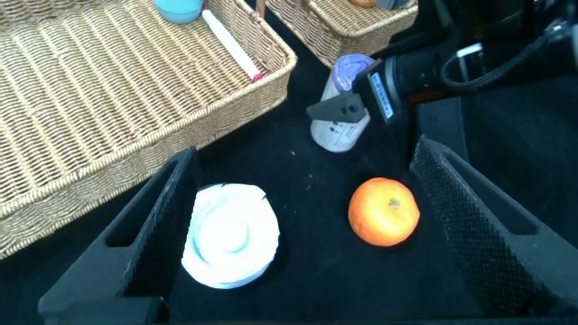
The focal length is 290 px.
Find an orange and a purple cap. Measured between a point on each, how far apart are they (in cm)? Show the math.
Orange: pixel (384, 211), depth ≈ 30.4 cm
Purple cap: pixel (352, 63), depth ≈ 30.7 cm
Difference in the image plane ≈ 15.9 cm
Depth difference = 30.7 - 30.4 = 0.3 cm
Distance = √(difference in the image plane² + depth difference²) = √(15.9² + 0.3²) = 15.9 cm
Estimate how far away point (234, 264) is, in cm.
27.5
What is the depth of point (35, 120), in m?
0.33
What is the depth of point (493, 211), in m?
0.09
